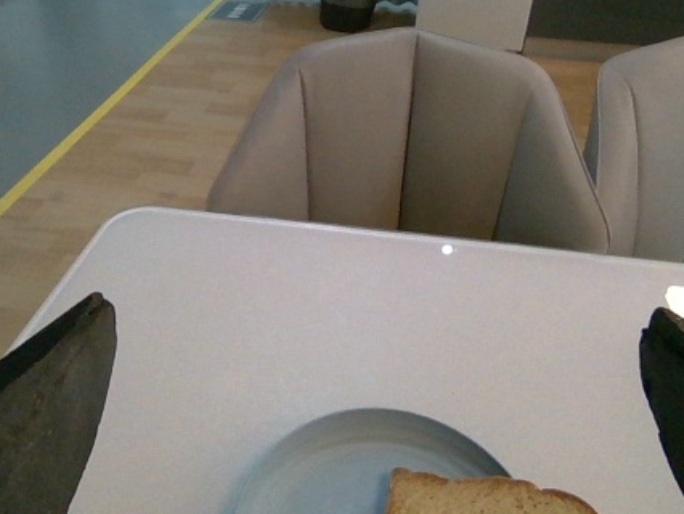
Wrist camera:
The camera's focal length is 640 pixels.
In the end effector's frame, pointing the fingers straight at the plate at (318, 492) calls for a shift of 0.008 meters to the left and 0.330 meters down.
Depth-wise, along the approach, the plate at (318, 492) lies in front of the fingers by 0.197 meters.
